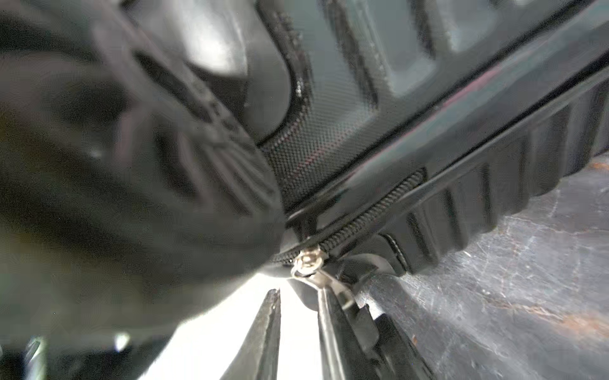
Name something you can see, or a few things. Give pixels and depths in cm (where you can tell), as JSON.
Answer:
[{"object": "slider", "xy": [309, 259], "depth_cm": 9.1}, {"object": "wheel", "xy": [165, 158]}]

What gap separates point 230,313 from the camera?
25.2 cm

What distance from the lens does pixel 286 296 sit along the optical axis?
8.76 inches

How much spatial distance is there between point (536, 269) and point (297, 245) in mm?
150

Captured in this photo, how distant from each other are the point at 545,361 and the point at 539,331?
0.042ft

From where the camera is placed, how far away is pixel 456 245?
0.125 metres

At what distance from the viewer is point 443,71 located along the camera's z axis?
6.4cm

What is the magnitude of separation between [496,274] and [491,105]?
121 millimetres

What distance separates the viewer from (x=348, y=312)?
3.72 inches

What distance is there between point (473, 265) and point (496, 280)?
0.013 m

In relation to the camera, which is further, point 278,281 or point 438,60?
point 278,281

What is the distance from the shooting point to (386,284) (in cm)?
17.0

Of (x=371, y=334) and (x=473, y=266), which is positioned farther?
(x=473, y=266)

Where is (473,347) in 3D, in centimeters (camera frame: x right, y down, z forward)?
(10.0, 8.7, 12.3)

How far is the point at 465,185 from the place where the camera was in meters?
0.096

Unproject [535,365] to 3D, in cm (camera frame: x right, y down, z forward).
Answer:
(11.9, 8.5, 10.7)

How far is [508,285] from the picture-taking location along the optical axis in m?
0.131

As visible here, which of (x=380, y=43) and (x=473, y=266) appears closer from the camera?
(x=380, y=43)
